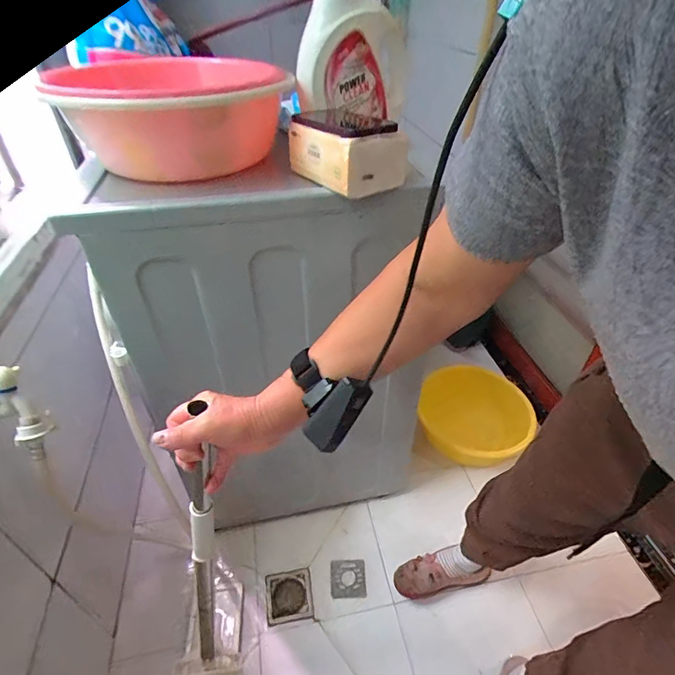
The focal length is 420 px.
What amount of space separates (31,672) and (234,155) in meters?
0.972

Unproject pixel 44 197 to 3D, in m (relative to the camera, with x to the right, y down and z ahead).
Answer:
(-0.794, -0.380, 1.139)

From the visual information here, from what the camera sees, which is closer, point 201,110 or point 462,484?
point 201,110

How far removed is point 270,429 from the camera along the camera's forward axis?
1.387ft

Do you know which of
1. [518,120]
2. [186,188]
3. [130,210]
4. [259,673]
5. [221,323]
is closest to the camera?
[518,120]

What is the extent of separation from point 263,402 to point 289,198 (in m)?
0.292

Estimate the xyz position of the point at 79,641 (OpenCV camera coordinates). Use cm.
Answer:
(-49.0, 57.7, 79.7)

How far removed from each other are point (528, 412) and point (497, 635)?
515mm

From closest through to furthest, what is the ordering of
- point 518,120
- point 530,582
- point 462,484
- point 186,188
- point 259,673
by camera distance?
point 518,120, point 186,188, point 259,673, point 530,582, point 462,484

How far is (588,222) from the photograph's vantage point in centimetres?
21.4

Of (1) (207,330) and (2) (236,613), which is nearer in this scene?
(1) (207,330)

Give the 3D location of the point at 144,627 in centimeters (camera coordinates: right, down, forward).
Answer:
(-40.3, 60.6, 87.8)

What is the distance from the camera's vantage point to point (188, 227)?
0.541 m

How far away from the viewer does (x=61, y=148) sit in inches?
38.16

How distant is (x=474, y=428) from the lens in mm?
1128

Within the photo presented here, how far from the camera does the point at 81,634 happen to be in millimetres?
803

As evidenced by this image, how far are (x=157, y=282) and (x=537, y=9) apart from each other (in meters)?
0.545

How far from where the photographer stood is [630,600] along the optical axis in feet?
2.876

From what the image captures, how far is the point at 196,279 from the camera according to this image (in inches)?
23.78

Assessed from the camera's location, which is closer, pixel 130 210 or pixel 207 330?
pixel 130 210

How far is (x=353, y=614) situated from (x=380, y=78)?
41.88 inches

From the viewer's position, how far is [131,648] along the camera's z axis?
84.8 centimetres

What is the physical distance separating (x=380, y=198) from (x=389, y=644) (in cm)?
90.7
